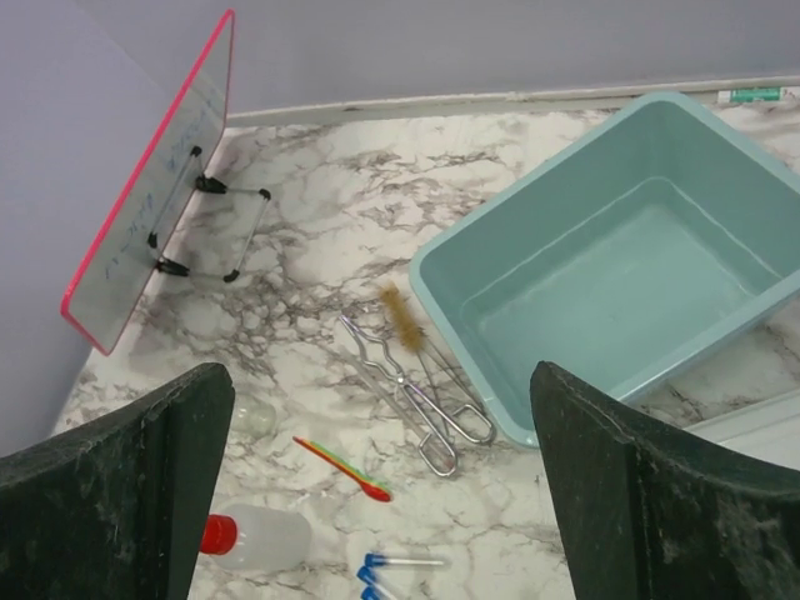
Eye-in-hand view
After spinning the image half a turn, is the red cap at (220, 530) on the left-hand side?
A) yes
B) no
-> B)
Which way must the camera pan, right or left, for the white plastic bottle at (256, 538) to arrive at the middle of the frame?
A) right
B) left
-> B)
